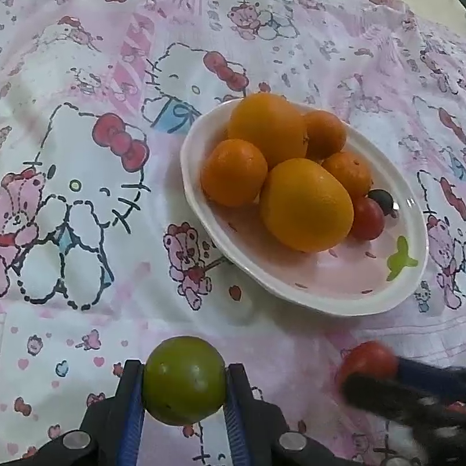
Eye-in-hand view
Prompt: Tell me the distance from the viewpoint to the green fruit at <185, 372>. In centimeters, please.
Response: Maybe 10.7cm.

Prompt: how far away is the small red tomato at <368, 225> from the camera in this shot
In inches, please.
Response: About 9.1in.

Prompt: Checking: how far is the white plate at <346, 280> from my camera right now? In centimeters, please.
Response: It's about 22.5cm away.

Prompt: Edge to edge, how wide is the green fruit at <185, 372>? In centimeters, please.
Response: Maybe 2.6cm.

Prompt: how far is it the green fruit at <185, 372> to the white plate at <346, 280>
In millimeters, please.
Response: I get 164mm.

